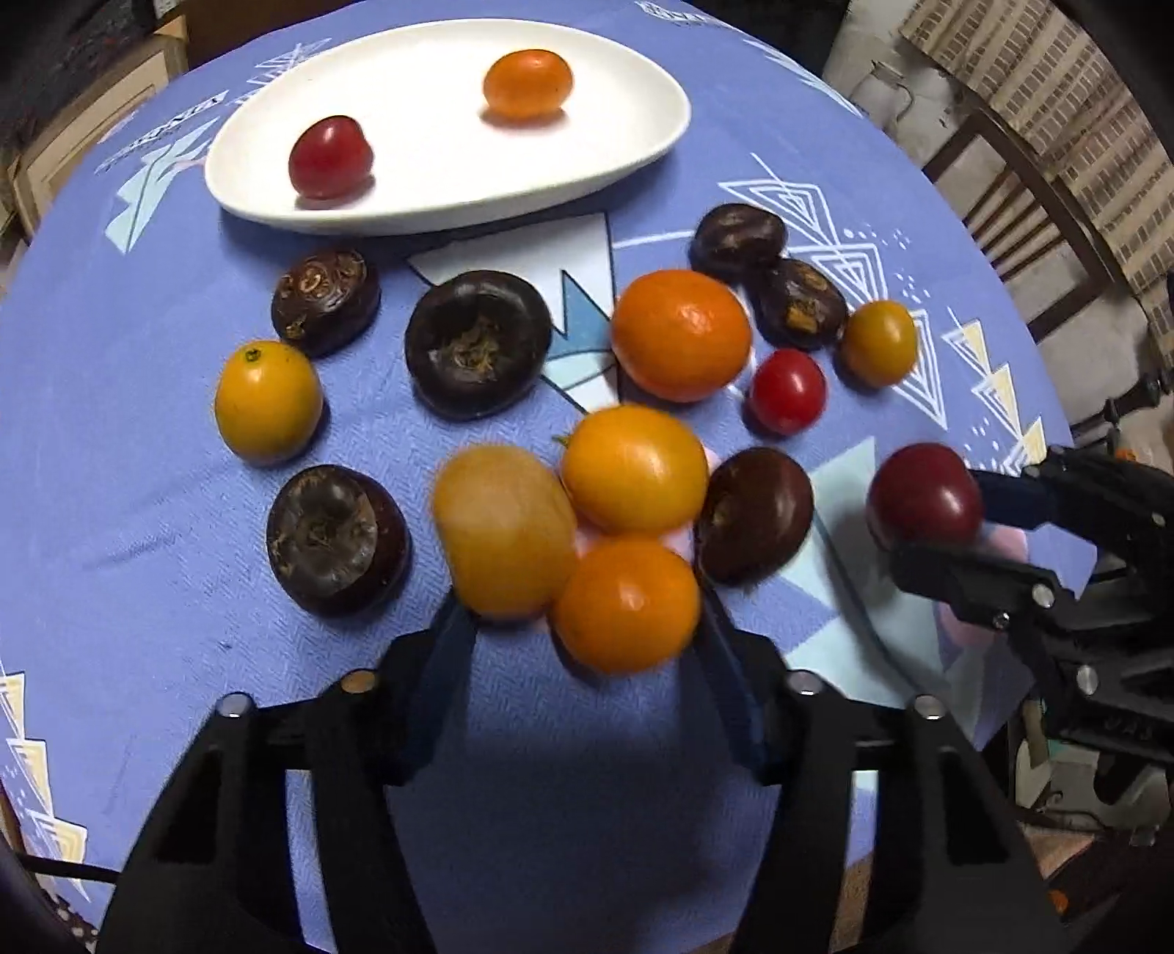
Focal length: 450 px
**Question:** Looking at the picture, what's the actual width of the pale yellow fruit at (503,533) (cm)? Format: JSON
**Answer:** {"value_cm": 3.1}

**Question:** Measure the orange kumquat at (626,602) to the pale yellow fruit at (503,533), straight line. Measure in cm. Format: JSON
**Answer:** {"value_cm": 3.1}

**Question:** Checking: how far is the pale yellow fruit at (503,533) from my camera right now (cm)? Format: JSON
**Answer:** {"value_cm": 9.2}

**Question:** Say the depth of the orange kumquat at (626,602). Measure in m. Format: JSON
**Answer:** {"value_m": 0.097}

